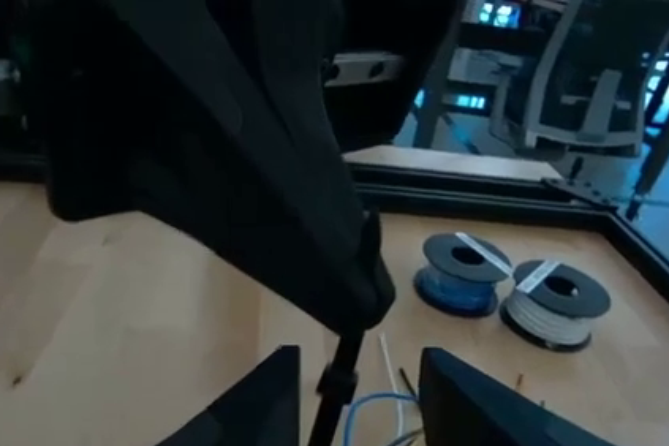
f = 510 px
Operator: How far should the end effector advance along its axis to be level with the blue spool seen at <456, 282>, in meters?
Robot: The blue spool seen at <456, 282> is 0.255 meters ahead.
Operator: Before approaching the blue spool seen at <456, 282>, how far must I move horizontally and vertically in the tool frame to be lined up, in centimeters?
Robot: To center the blue spool seen at <456, 282> on the tool axis, the gripper moves 9.5 centimeters right and 7.7 centimeters down.
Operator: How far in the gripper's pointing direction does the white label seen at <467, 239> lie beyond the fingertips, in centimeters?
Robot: The white label seen at <467, 239> is 29.8 centimeters ahead.
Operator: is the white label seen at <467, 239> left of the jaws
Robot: No.
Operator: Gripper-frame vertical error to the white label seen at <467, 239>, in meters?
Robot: For the arm to point straight at the white label seen at <467, 239>, its up/down shift in the gripper's own frame is 0.057 meters down.
